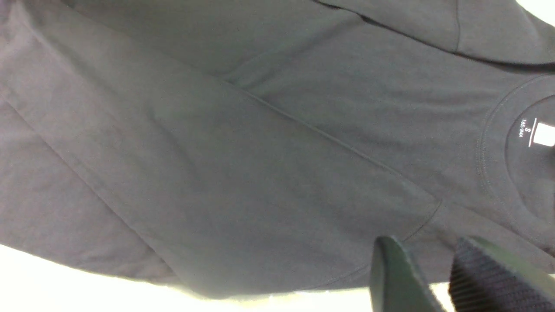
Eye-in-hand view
[request] What's the camera's distance to the point at (258, 180), in meters? Number only.
[reply] 0.379
[request] What's the distance to the point at (409, 191) from the camera position, in meters? Number only.
[reply] 0.375
[request] i need the depth for the point at (191, 226)
Use meters. Number only.
[reply] 0.372
[request] Report the depth value at the point at (69, 60). Use meters. Number only.
[reply] 0.414
[request] How far into the scene is the point at (453, 57), counting from the camera, in meters? Number only.
[reply] 0.405
